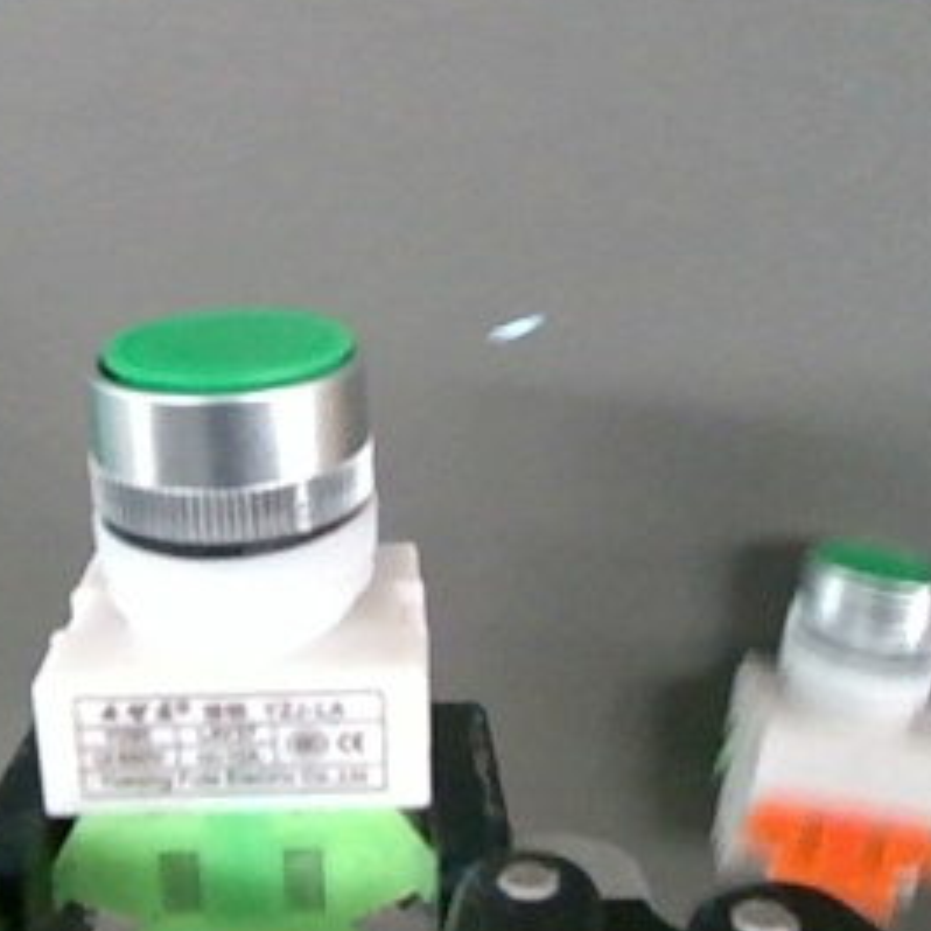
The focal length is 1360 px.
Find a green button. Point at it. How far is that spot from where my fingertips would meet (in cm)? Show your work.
Where the fingertips would meet: at (265, 839), depth ≈ 16.4 cm
Green button: at (250, 348), depth ≈ 13.7 cm
Forward = object depth − fingertip depth = 13.7 − 16.4 = -2.7 cm
Right of the fingertips ≈ 0.0 cm
Down from the fingertips ≈ -6.0 cm
Total distance = √(forward² + right² + down²) = √((-2.7)² + 0.0² + (-6.0)²) = 6.6 cm
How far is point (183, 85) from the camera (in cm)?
26.4
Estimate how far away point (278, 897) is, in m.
0.131
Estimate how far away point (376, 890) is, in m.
0.131
